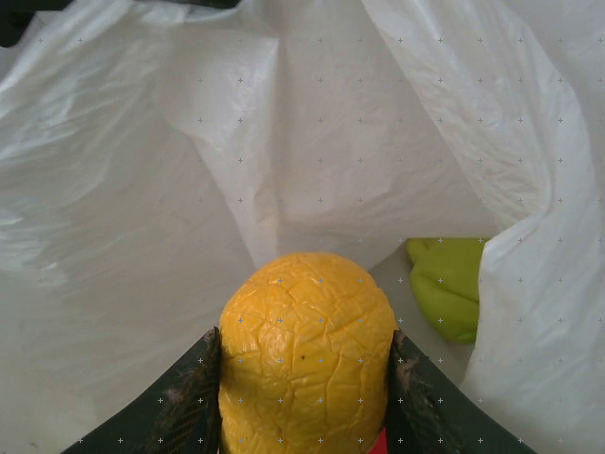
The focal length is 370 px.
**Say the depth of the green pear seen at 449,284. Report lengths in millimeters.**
Estimated at 210 mm.

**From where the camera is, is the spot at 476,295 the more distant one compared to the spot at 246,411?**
yes

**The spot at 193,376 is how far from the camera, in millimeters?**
Approximately 72 mm.

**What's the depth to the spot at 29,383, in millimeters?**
288 mm or so.

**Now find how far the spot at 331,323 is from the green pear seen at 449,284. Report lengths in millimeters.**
Around 153 mm.

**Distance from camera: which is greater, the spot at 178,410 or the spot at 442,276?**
The spot at 442,276, I'd say.

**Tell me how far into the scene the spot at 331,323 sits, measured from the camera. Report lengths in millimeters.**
I'd estimate 78 mm.

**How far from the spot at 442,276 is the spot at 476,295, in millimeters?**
Around 21 mm, point to point.

